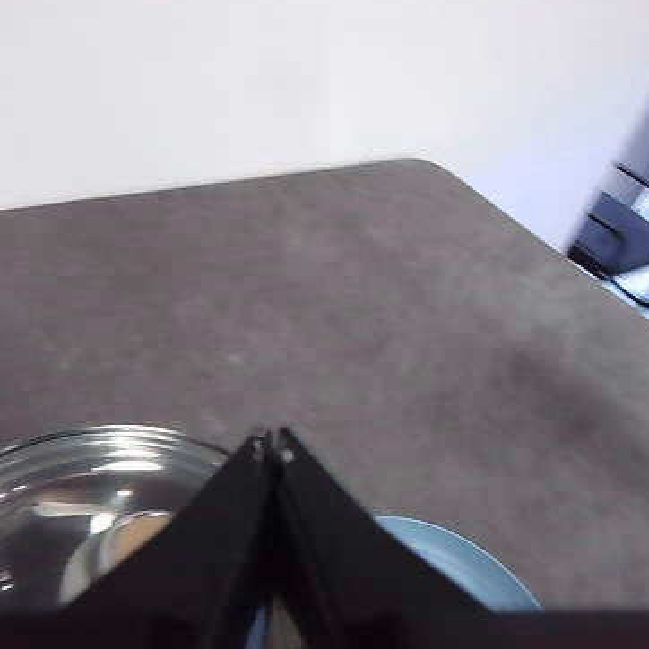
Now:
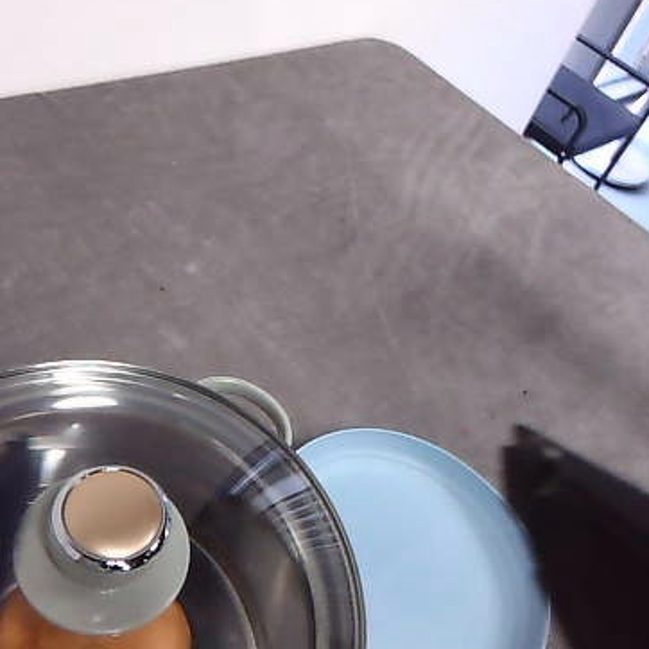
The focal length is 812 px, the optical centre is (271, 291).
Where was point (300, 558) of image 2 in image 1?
hidden
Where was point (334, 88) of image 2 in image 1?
[375, 202]
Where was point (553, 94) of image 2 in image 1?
[595, 219]
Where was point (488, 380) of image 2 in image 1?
[520, 480]
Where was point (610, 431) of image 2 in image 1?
[643, 537]
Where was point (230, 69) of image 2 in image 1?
[278, 181]
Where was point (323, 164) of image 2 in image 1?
[363, 269]
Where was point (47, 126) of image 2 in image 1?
[108, 226]
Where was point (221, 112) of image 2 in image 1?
[268, 219]
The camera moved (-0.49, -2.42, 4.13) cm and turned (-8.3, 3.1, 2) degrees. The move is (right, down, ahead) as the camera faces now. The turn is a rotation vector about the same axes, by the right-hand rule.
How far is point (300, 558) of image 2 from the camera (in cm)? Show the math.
In image 1: hidden, so can't triangulate
Depth by eye: about 41.7 cm
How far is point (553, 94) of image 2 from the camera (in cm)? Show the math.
In image 1: (595, 219)
Lens distortion: small
With the camera's turn undone = (595, 219) rotated by (8.3, -3.1, -2) degrees = (548, 90)
Parallax in x = 548 - 553 = -5 px, too small to triangulate
Depth by eye: about 215.4 cm
